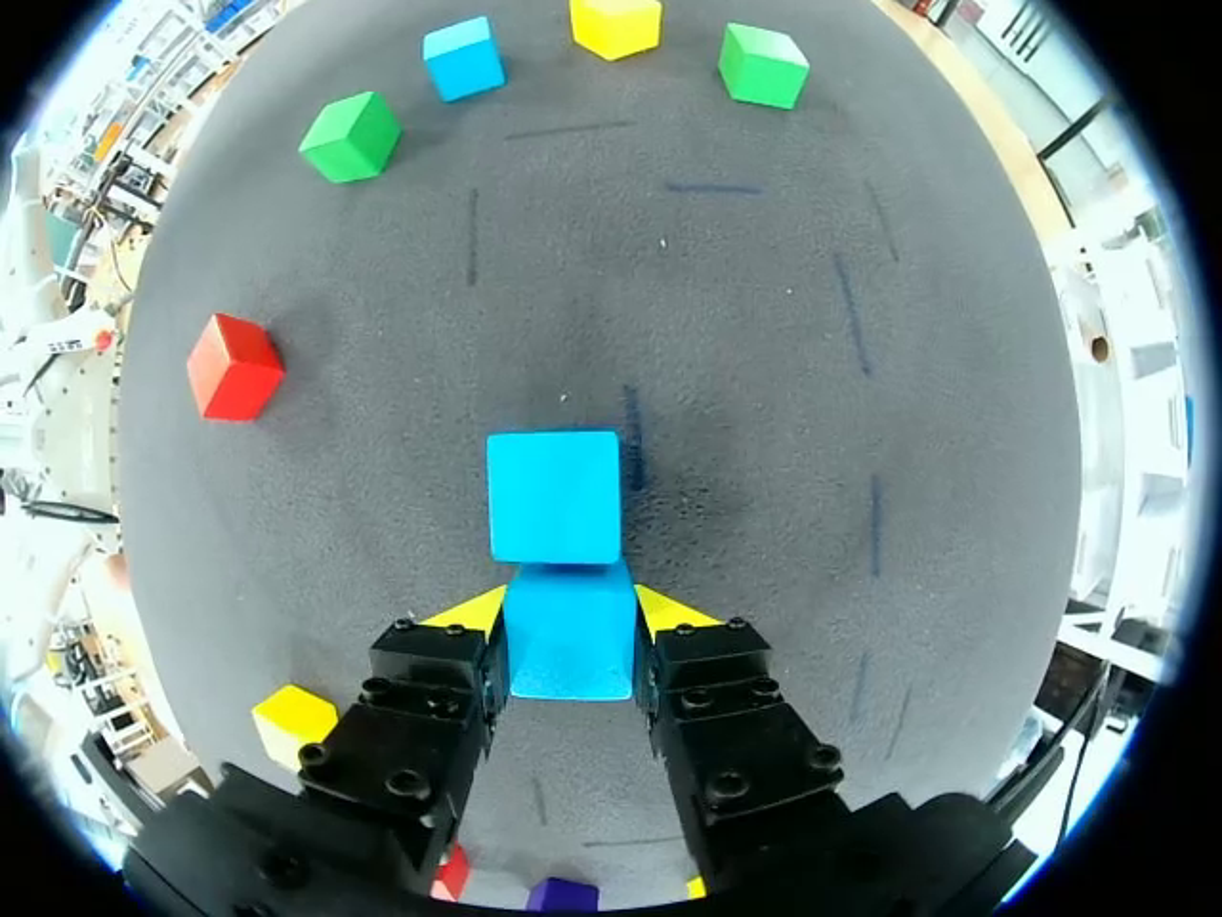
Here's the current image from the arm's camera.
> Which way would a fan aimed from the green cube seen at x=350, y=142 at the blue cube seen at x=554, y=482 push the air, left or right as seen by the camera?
Right
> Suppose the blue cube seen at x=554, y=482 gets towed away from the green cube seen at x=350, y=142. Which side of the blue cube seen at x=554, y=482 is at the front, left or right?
Right
